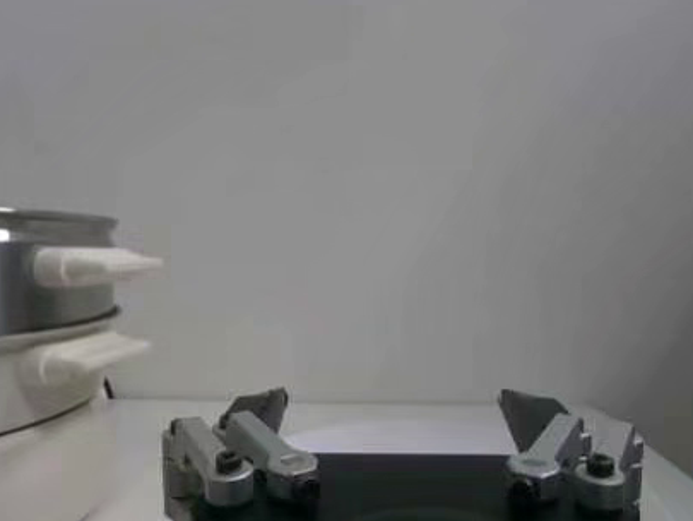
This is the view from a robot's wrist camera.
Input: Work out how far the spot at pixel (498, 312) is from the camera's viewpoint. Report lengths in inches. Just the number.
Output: 29.2
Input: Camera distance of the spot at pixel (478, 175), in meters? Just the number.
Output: 0.735
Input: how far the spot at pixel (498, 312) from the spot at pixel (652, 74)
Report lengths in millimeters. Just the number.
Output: 380
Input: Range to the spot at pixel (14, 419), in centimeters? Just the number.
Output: 35.2
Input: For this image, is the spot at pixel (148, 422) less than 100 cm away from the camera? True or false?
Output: true
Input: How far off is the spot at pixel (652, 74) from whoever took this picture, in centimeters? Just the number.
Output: 73.4
